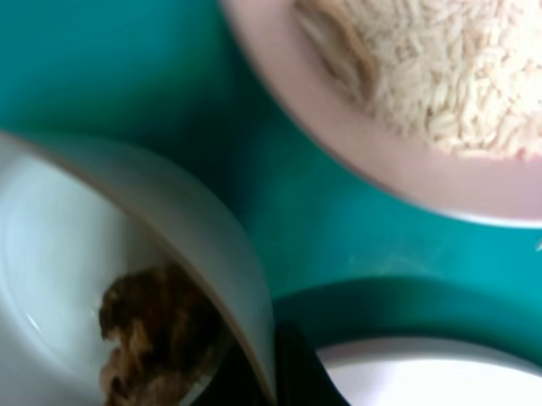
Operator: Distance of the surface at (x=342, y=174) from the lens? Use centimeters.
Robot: About 12.3 cm.
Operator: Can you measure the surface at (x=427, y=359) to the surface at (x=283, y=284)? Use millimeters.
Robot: That's roughly 57 mm.
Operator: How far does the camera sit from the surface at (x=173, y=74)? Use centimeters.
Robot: The surface at (x=173, y=74) sits about 11.9 cm away.
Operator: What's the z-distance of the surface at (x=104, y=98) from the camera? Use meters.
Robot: Depth: 0.124 m.
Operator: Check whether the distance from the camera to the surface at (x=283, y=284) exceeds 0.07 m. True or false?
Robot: True.
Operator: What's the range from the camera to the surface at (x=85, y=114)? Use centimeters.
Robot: I'd say 12.7 cm.
